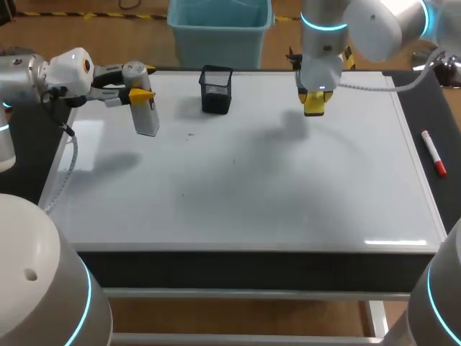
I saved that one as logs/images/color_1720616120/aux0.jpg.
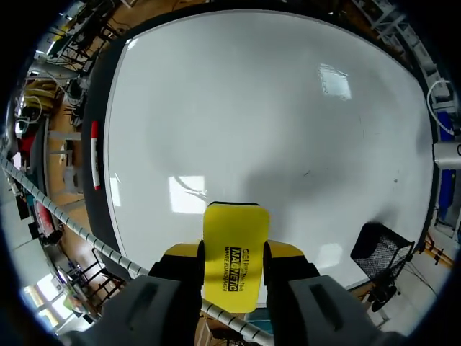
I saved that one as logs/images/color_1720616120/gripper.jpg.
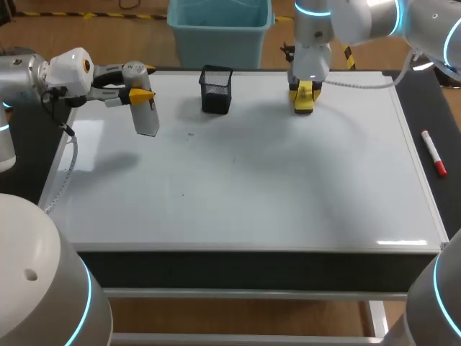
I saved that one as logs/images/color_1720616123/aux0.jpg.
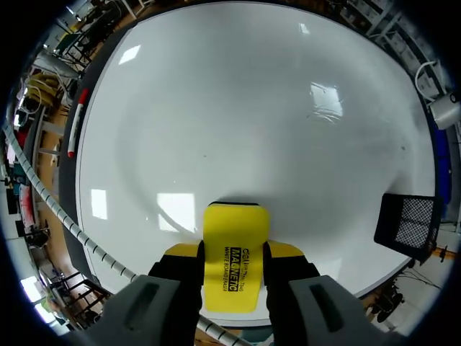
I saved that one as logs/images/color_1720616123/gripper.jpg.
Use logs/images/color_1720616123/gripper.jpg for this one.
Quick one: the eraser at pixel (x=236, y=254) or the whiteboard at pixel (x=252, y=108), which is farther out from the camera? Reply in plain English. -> The whiteboard, I'd say.
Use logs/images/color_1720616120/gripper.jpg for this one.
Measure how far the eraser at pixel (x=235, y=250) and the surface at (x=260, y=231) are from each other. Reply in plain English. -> roughly 22 mm
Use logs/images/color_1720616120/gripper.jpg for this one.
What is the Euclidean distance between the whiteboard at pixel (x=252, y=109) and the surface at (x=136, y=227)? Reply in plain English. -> roughly 265 mm
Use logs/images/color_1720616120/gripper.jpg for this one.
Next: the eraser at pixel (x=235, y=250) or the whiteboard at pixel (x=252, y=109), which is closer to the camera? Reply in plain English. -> The eraser, by the look of it.
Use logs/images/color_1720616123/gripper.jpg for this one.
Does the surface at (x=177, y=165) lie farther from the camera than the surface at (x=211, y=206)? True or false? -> True
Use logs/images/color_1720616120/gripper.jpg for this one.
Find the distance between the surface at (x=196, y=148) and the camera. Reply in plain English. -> 192 mm from the camera.
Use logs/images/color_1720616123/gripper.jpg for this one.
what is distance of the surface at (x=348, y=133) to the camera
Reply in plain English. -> It's 139 mm away.
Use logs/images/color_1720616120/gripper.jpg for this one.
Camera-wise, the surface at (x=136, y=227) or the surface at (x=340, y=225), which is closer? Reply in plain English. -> The closer one is the surface at (x=340, y=225).
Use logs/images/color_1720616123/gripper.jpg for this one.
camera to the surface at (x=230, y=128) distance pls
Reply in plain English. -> That's 143 mm.
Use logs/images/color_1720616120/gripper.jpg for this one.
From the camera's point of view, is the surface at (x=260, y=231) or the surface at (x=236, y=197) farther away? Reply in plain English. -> The surface at (x=236, y=197), it's more distant.
